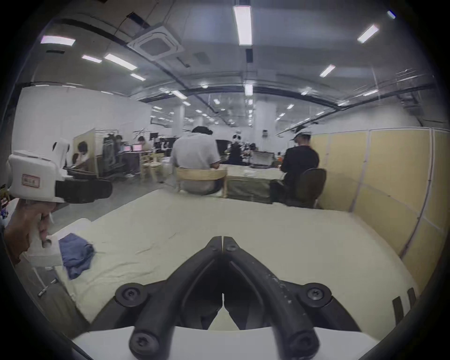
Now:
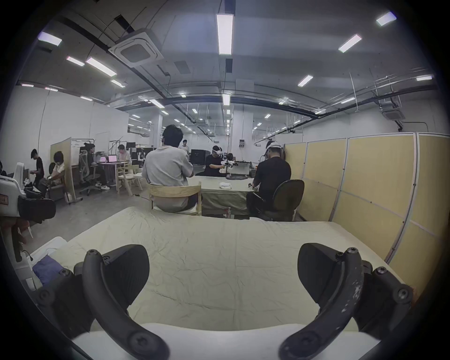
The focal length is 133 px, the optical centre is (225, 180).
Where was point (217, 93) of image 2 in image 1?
[239, 83]
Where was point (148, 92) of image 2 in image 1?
[169, 84]
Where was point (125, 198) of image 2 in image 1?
[149, 185]
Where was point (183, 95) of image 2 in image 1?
[205, 86]
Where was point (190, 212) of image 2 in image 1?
[216, 195]
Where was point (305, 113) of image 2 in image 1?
[328, 104]
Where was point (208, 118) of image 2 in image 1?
[230, 108]
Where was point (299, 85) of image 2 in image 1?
[321, 75]
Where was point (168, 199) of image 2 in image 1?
[196, 182]
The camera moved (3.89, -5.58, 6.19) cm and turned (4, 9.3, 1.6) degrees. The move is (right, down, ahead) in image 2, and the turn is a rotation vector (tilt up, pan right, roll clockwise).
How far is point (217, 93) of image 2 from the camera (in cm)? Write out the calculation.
Match in image 1: (239, 83)
Lens distortion: too large to triangulate
Estimated depth ≈ 552.7 cm
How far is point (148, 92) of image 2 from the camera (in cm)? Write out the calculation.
Match in image 1: (169, 84)
Lens distortion: too large to triangulate
Estimated depth ≈ 520.6 cm
